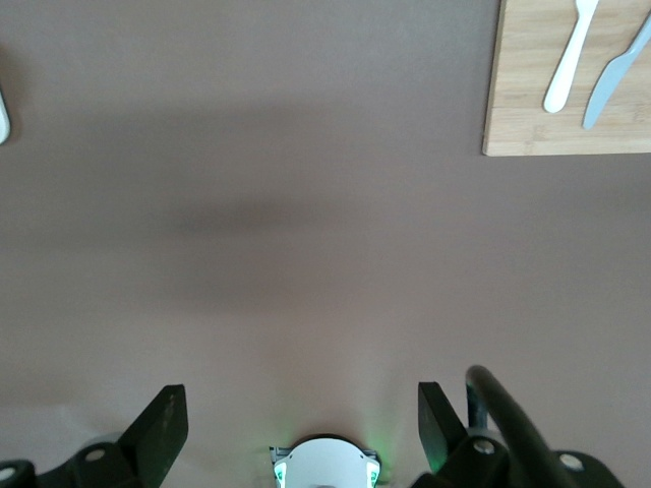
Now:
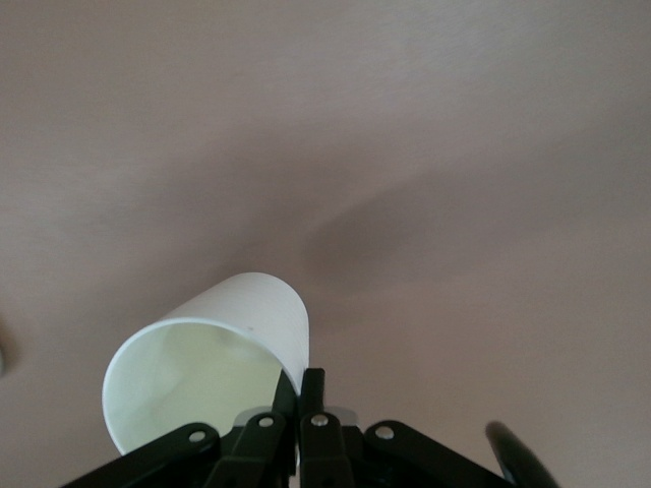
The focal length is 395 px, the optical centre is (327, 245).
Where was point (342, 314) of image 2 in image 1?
[243, 176]
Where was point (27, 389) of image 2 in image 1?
[27, 162]
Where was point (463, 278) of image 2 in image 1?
[316, 177]
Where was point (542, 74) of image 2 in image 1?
[383, 79]
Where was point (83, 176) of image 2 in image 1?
[113, 37]
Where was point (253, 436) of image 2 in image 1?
on the gripper
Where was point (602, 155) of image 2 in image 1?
[402, 133]
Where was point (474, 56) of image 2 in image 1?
[352, 56]
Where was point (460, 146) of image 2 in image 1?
[332, 102]
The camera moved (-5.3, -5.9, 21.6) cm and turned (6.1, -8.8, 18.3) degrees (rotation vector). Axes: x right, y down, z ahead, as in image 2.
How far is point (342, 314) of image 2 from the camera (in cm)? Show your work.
Match in image 1: (243, 176)
Lens distortion: small
Corrected for the turn = (243, 176) rotated by (-6.1, 8.8, -18.3) degrees = (294, 239)
Shift in y = 239 − 314 = -75 px
Pixels from centre = 239 − 245 = -6 px
Depth = (focal length × move down − pixels from centre × move ahead) / shift = (395 × (-5.9) − (-6) × 21.6) / (-75) = (-2330.5 − (-129.6)) / (-75) = -2200.9 / (-75) = 29.3 cm
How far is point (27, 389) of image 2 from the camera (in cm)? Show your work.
Match in image 1: (27, 162)
Lens distortion: small
Corrected for the turn = (27, 162) rotated by (-6.1, 8.8, -18.3) degrees = (110, 289)
Shift in y = 289 − 389 = -100 px
Pixels from centre = 289 − 245 = 44 px
Depth = (focal length × move down − pixels from centre × move ahead) / shift = (395 × (-5.9) − 44 × 21.6) / (-100) = (-2330.5 − 950.4) / (-100) = -3280.9 / (-100) = 32.8 cm
